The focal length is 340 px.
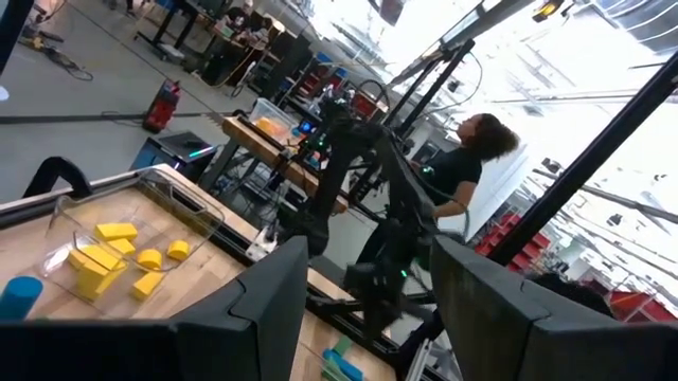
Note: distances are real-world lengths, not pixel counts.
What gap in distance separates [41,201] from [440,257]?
65.1 centimetres

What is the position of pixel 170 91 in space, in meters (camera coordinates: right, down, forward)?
(-1.511, -0.898, 3.005)

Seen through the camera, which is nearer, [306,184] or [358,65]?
[306,184]

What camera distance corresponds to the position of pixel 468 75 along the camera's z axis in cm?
449.4

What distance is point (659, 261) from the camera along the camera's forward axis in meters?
3.811

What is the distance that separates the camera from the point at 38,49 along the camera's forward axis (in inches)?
114.58

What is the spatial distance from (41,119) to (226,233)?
2.213m

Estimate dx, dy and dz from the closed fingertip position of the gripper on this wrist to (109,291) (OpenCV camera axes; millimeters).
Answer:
(-344, 123, 380)

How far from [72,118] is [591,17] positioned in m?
4.088

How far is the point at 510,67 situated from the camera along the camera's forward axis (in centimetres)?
406.6

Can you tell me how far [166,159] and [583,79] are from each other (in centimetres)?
392.4

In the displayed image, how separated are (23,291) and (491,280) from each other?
1.535 ft

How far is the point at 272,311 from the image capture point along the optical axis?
0.219 feet

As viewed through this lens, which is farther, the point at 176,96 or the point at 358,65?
the point at 358,65

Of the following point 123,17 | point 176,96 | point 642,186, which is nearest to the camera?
point 176,96

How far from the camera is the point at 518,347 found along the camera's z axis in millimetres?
63

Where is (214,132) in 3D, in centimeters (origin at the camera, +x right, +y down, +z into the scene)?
(-140.4, -67.0, 378.8)

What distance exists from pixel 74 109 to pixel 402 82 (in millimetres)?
3559

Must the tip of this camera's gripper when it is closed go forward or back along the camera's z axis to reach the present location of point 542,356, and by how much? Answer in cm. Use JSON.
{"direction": "back", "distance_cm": 5.3}

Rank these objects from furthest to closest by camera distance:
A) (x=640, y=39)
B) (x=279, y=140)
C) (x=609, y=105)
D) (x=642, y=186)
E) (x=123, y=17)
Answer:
(x=123, y=17)
(x=642, y=186)
(x=609, y=105)
(x=640, y=39)
(x=279, y=140)

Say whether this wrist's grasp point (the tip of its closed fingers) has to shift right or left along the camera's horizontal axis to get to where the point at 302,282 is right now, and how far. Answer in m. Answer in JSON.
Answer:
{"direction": "left", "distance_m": 0.021}

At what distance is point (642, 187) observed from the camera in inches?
155.21

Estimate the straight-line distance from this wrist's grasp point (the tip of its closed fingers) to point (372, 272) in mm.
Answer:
445

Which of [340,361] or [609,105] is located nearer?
[340,361]

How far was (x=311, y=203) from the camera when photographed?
0.776 meters

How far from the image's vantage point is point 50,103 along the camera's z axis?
2.357 meters

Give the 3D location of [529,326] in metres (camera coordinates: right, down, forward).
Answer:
(0.033, 0.023, 0.059)
